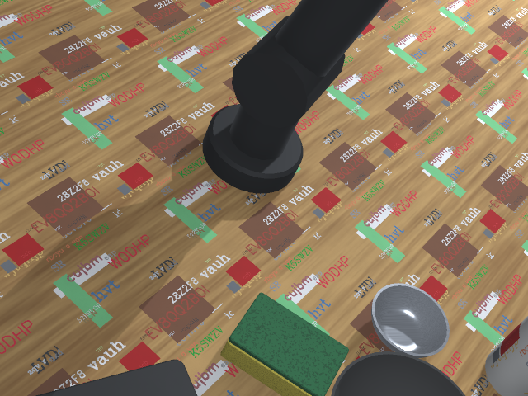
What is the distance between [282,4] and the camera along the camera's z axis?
1.269m

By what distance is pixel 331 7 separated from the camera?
84.3 cm

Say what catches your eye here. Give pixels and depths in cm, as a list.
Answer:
- bowl (409, 320): 97.2 cm

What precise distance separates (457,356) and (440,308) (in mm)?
56

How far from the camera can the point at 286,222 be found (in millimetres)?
1010

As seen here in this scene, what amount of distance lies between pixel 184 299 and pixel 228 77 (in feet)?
1.145

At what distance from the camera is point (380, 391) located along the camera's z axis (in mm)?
893

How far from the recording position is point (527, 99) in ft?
4.318

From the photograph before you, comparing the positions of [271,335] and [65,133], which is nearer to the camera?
[271,335]

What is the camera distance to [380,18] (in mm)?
1326

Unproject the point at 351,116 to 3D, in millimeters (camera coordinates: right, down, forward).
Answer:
(113, -106, 1162)

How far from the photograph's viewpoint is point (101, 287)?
2.879ft

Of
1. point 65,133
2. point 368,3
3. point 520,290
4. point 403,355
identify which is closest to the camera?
point 368,3

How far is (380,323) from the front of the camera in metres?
0.956

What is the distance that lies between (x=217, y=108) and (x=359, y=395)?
15.75 inches

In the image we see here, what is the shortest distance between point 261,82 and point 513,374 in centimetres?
39.8

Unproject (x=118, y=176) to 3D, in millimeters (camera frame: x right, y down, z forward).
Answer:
(-159, -23, 973)

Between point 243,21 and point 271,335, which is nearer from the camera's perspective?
point 271,335
